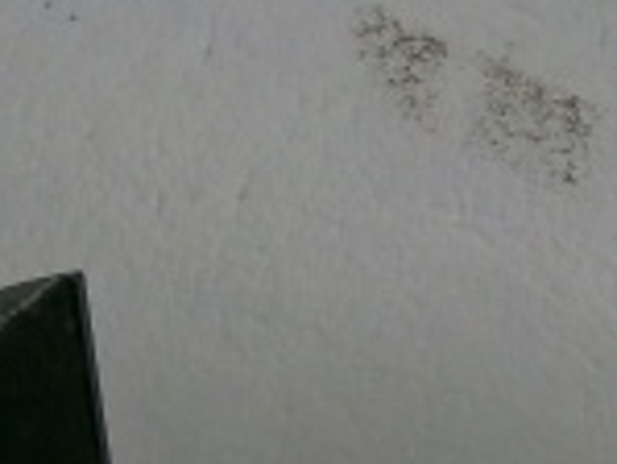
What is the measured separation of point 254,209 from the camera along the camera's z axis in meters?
0.157

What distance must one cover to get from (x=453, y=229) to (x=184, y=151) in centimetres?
4.9

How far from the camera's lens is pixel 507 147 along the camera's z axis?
165 mm

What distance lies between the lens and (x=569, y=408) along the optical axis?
0.138 metres

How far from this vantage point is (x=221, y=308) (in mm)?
148

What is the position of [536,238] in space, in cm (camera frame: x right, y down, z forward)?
(4.0, 0.1, 15.5)

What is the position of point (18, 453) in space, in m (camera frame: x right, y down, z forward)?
(-0.025, 0.019, 0.081)

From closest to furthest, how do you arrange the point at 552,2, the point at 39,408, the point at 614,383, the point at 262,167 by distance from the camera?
the point at 39,408 → the point at 614,383 → the point at 262,167 → the point at 552,2

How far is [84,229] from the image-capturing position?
0.155 meters

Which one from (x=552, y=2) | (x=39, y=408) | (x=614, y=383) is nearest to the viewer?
(x=39, y=408)

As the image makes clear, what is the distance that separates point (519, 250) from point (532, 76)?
0.040 meters

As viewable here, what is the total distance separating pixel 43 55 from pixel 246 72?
0.037 m

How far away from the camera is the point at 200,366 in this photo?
0.142m

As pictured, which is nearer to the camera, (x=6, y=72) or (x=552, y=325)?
(x=552, y=325)

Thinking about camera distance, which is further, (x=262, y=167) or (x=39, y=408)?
(x=262, y=167)

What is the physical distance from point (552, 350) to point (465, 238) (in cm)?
2.5

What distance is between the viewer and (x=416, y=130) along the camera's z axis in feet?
0.548

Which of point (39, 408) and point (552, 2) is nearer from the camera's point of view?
point (39, 408)

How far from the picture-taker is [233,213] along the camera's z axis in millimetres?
157

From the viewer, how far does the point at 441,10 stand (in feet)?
0.601

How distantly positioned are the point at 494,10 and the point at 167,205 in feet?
0.258

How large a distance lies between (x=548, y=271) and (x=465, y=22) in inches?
2.30

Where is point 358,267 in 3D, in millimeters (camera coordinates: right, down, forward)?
(9, 6, 152)
